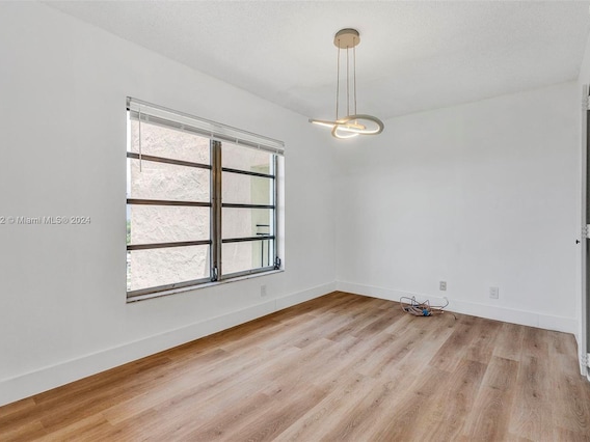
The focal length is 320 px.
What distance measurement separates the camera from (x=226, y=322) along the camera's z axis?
10.9 feet

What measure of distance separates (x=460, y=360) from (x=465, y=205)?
6.40ft

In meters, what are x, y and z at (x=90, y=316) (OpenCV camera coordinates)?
(-1.53, 0.72, 2.34)

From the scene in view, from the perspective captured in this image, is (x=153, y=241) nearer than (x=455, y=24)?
No

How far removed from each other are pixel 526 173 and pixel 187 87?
12.1 feet

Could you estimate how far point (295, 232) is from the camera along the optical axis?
168 inches

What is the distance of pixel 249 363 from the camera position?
2574mm

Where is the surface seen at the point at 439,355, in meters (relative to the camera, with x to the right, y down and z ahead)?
(1.26, 1.17, 2.78)

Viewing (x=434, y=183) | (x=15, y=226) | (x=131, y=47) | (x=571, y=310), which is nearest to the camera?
(x=15, y=226)

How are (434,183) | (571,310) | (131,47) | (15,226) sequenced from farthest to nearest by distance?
(434,183)
(571,310)
(131,47)
(15,226)

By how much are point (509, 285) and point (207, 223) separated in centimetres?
344

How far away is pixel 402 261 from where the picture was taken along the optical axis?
4385mm

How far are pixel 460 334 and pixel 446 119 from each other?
2.57 meters

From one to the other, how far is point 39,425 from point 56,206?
52.9 inches

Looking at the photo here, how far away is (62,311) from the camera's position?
2.20m

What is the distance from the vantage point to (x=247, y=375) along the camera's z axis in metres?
2.39

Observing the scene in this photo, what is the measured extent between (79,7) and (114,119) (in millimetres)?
744

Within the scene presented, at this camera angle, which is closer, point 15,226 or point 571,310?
point 15,226

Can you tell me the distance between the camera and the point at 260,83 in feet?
11.0

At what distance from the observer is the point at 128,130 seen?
2.62 metres

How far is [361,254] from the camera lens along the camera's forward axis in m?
4.77

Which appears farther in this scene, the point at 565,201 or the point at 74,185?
the point at 565,201

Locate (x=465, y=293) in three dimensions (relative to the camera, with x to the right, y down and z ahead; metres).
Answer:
(2.09, 0.88, 3.91)
